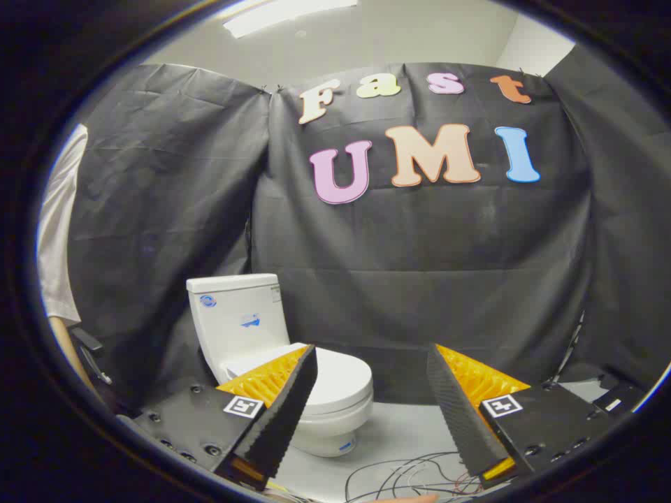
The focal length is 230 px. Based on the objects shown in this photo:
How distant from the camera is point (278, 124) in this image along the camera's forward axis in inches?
42.66

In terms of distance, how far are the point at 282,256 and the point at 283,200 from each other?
0.973ft

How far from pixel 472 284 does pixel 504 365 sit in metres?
0.409

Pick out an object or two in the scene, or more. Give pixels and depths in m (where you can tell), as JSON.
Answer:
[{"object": "pale floor", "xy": [401, 426], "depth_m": 0.532}, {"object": "white sleeve", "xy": [59, 230]}, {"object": "cistern", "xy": [238, 318], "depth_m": 0.655}, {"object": "white toilet", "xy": [317, 412], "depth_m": 0.365}]

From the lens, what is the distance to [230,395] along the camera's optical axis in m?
0.071

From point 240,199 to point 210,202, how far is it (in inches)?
7.39

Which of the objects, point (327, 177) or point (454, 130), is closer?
point (454, 130)

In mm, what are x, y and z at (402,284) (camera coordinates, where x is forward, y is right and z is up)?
(790, 240, -137)

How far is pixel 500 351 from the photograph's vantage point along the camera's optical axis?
1.984 feet

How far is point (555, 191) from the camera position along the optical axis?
1.703 feet

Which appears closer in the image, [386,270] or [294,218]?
[386,270]

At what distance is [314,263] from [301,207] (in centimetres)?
28.9

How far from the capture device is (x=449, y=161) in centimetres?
69.9

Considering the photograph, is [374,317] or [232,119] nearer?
[374,317]

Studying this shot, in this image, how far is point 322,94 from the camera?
963mm

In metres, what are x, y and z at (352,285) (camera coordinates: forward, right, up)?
(0.874, 0.064, -0.150)

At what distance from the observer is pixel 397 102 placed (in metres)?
0.785

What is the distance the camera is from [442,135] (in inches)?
27.71
